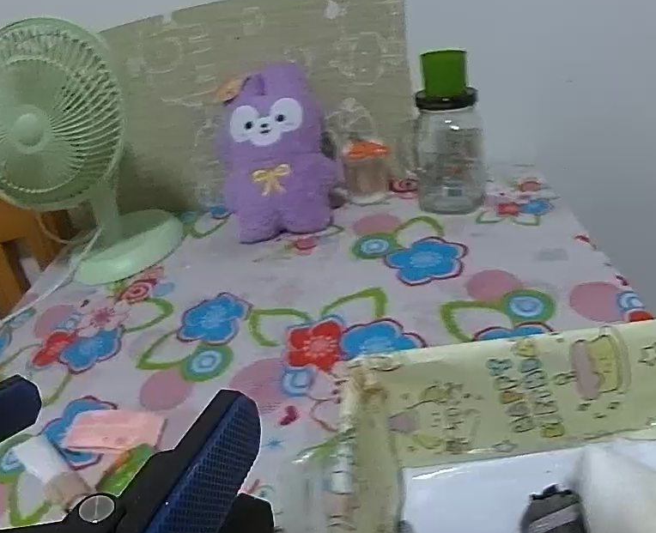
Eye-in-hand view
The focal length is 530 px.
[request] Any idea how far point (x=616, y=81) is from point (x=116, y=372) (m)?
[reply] 0.736 m
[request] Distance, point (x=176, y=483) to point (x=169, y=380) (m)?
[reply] 0.378 m
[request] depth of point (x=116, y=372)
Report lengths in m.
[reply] 0.466 m
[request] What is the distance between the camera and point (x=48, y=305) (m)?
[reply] 0.600 m
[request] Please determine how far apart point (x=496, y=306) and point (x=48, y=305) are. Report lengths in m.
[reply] 0.527 m
